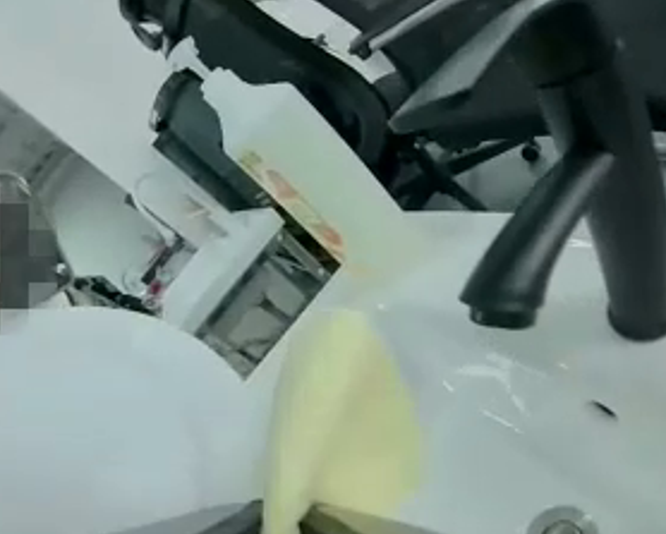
The image puts the surface at (315, 216) at a depth of 354 mm.
Given the surface at (439, 46) and the surface at (554, 118), the farther one from the lens is the surface at (439, 46).
From where the picture was taken, the surface at (595, 137) is about 122 mm away.
The image puts the surface at (612, 281) at a depth of 164 mm.
Seen from the camera, the surface at (559, 312) lies at a depth of 232 mm.
The surface at (336, 293) is at a depth of 458 mm.
The surface at (595, 137) and the surface at (336, 293) sit about 358 mm from each other.
